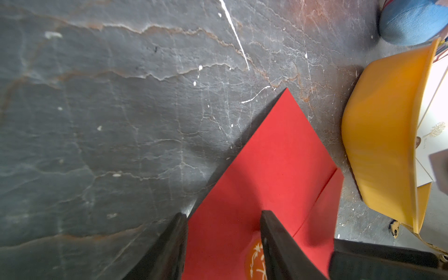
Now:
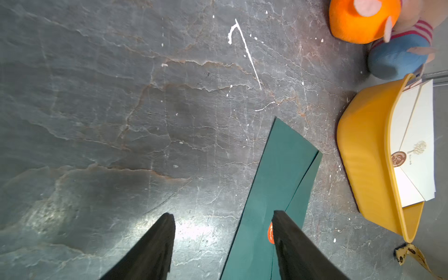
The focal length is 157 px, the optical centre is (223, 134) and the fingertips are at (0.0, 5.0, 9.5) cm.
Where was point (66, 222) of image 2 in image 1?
out of view
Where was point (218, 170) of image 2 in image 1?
[191, 200]
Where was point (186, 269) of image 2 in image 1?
out of view
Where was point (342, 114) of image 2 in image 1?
[351, 94]
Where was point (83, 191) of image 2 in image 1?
out of view
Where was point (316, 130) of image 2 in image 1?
[322, 117]
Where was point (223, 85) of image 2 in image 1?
[185, 67]
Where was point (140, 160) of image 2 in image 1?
[31, 224]
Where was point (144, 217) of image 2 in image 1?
out of view
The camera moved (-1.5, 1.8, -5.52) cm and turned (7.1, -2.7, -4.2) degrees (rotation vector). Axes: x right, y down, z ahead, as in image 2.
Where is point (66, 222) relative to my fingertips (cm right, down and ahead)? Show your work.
Match in image 1: out of view, so can't triangulate
Estimated depth ~ 9.8 cm
Right of the camera ~ -9.8 cm
Down from the camera ~ 5.2 cm
From the fingertips = (right, down, depth) - fingertips = (-9.8, 5.2, 9.8) - (0.0, 5.0, 9.5) = (-9.8, 0.2, 0.3) cm
Between the fingers? no
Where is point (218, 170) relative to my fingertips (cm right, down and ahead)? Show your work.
Match in image 1: (191, 200)
Lens distortion: small
Without the rotation = (191, 200) rotated by (-7.1, 2.7, 4.2) degrees = (191, 221)
Parallax in y = 221 - 170 = 51 px
Pixels from centre = 221 - 134 = 87 px
Depth = (focal length * move down - pixels from centre * move ahead) / parallax = (157 * 1.8 - 87 * (-5.52)) / 51 = (282.6 - (-480.24)) / 51 = 762.84 / 51 = 15.0 cm
Right of the camera ~ -0.4 cm
Down from the camera ~ 3.2 cm
From the fingertips = (right, down, depth) - fingertips = (-0.4, 3.2, 15.0) - (0.0, 5.0, 9.5) = (-0.4, -1.8, 5.5) cm
Between the fingers? no
